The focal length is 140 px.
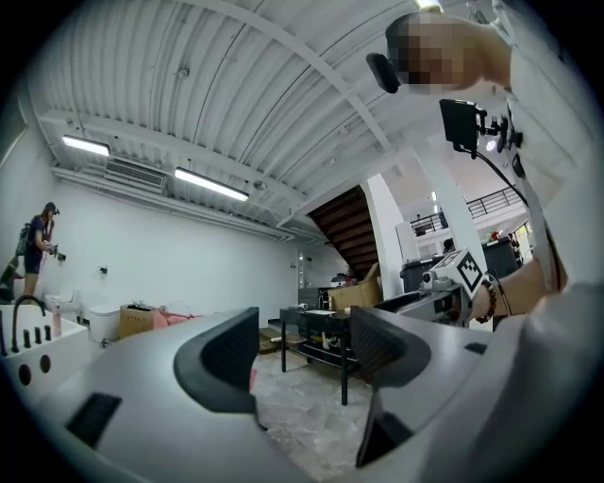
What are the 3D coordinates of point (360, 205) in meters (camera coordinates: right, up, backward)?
(1.000, 0.618, -2.435)

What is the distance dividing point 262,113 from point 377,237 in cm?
203.5

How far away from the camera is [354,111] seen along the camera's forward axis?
4.160ft

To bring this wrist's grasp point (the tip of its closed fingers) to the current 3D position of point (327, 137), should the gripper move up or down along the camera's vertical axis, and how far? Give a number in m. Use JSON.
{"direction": "up", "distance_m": 1.372}

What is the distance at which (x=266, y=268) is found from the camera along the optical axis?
350.8 cm

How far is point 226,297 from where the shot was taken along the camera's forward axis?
263.7 centimetres

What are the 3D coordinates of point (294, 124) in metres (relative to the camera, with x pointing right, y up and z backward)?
(-0.117, 1.389, -1.451)

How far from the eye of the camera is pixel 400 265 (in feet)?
6.592

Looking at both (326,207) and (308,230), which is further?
(308,230)

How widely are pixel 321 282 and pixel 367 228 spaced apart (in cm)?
261.2

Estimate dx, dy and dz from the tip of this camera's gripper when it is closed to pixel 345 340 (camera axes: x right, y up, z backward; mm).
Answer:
(340, -798, -919)

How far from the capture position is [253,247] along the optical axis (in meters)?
3.438

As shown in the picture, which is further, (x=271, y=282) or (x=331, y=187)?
(x=271, y=282)

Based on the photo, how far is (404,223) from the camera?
93.79 inches

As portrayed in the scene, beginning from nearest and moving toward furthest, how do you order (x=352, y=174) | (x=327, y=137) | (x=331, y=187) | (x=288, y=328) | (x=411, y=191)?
(x=327, y=137)
(x=352, y=174)
(x=331, y=187)
(x=288, y=328)
(x=411, y=191)

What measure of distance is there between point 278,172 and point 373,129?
1500 mm

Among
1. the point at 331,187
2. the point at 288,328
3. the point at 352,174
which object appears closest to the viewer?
the point at 352,174

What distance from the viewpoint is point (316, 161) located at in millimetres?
2001

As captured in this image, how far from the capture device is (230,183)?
227.6 cm

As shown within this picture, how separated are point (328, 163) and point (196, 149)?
1.902 m

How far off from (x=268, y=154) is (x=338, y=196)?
142.6 centimetres

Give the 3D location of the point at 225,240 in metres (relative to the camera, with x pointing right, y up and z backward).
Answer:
(-1.818, -0.017, -3.010)

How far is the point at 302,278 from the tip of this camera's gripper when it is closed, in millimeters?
4172

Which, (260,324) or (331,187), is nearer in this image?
(331,187)

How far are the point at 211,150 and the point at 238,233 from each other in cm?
202.7

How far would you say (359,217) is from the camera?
270.4 cm

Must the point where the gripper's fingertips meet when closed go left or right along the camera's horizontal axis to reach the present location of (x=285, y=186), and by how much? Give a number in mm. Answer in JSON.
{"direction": "left", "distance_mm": 344}
